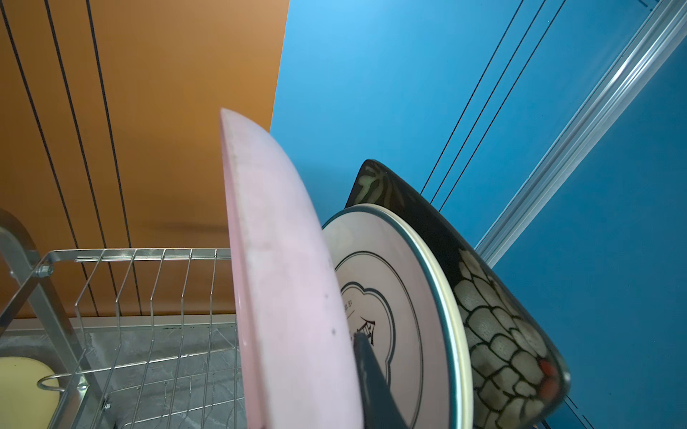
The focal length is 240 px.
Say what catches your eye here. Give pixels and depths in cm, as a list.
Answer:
- cream plate (402,282): 15.8 cm
- pink plate (274,241): 7.2 cm

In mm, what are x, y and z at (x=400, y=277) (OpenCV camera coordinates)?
(43, 43, 159)

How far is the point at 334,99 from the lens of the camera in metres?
0.370

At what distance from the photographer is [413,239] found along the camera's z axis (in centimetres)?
14.5

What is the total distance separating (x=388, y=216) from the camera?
0.167 meters

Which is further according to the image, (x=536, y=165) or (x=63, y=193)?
(x=536, y=165)

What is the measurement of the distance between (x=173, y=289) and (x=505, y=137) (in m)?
0.734

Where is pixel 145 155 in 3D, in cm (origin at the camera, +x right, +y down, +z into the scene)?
(-27.7, -7.2, 35.1)

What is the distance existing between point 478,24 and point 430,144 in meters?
0.176

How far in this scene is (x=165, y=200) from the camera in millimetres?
394

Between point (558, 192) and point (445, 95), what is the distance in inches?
13.98

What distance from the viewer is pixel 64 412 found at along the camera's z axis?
0.262 m

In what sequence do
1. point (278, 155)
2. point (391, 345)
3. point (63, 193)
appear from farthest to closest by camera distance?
1. point (63, 193)
2. point (391, 345)
3. point (278, 155)

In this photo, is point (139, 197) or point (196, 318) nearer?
point (139, 197)

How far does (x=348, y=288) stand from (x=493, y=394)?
0.119 meters

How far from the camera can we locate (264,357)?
0.058 metres

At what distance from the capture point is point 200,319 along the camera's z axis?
540 mm

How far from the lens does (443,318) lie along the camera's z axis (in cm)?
11.9
